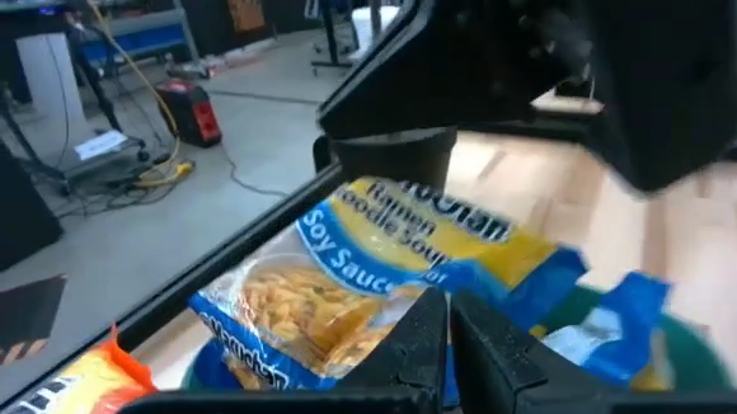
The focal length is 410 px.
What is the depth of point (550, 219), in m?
0.39
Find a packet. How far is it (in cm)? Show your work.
Location: (303, 309)
Endpoints: (206, 323), (521, 231)
Size in the image = √((521 − 206)² + (323 − 231)²) = 328 px
Real size ≈ 13.5 cm
Depth = focal length × real size ÷ size in the image = 410 × 13.5 ÷ 328 = 16.9 cm
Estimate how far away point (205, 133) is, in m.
2.88
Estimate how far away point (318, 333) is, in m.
0.15
